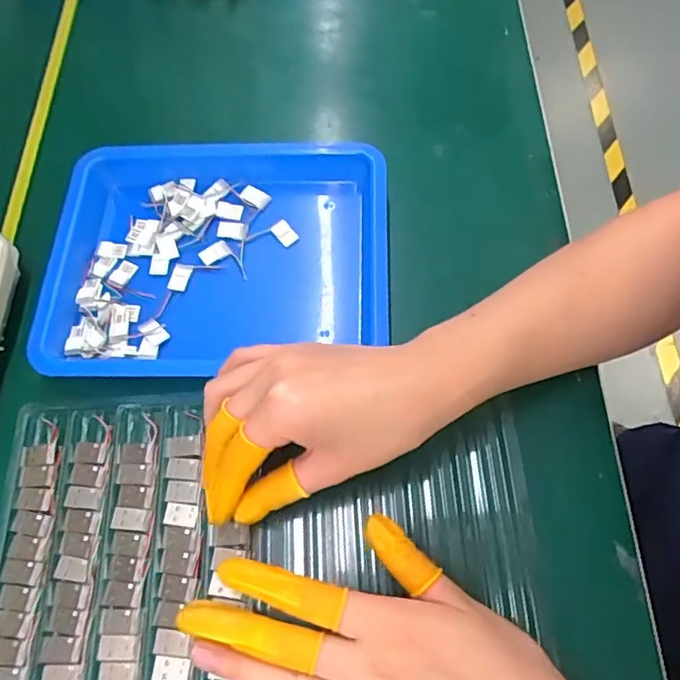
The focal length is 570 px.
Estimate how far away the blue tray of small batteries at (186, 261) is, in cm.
37.1
